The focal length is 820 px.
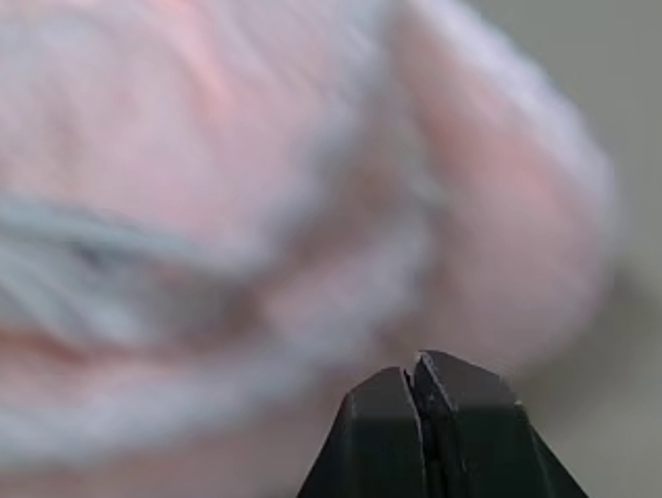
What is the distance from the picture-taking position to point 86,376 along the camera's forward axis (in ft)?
0.354

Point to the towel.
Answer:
(100,196)

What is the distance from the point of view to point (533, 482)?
6.6 cm

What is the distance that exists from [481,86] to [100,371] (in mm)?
73

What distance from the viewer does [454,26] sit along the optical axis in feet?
0.448

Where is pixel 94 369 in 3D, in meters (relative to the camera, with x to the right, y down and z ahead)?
(-0.031, 0.016, 0.108)

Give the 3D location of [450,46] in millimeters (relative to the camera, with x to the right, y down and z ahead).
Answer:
(19, -31, 132)

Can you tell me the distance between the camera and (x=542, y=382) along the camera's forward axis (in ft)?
0.452

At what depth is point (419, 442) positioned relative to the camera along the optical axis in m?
0.072

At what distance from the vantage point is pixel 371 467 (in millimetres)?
69

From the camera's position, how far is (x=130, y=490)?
110mm

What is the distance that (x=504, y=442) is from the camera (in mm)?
70
